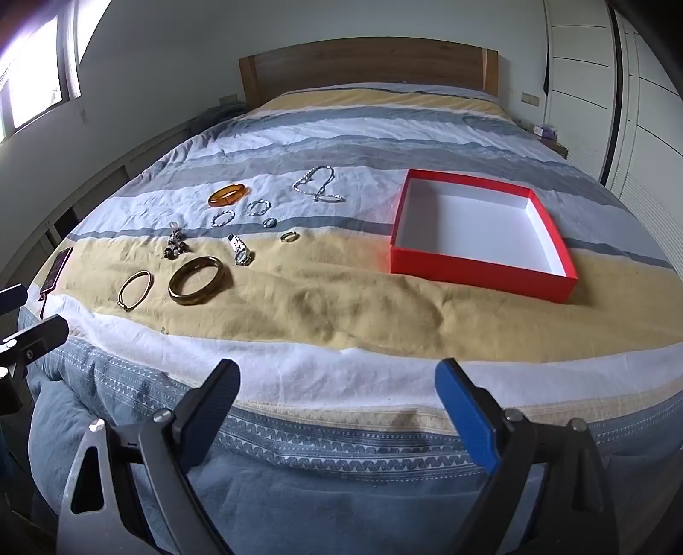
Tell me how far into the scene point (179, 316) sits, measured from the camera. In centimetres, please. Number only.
24.3
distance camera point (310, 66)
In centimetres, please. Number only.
133.9
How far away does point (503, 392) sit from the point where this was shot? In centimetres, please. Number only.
15.0
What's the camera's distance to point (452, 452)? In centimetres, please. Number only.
13.5
